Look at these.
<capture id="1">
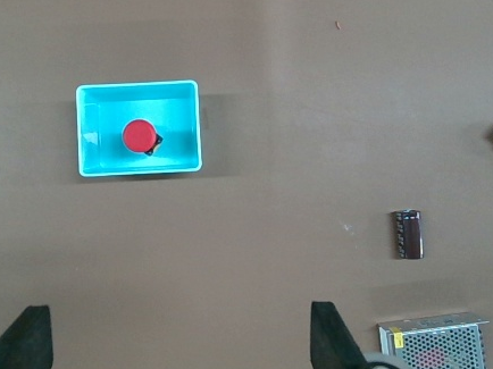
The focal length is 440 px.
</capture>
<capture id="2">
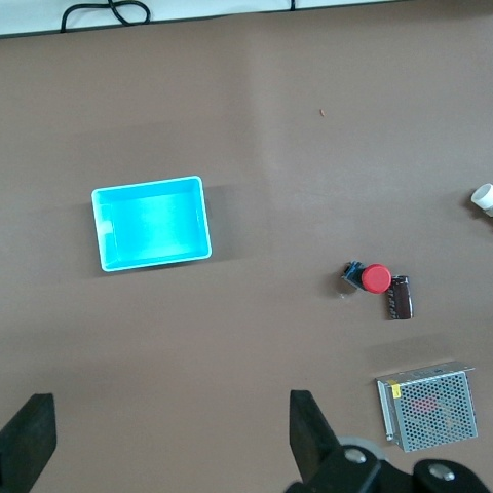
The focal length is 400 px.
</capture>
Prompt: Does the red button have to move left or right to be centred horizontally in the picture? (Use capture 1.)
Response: right

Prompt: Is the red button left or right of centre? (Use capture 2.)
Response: right

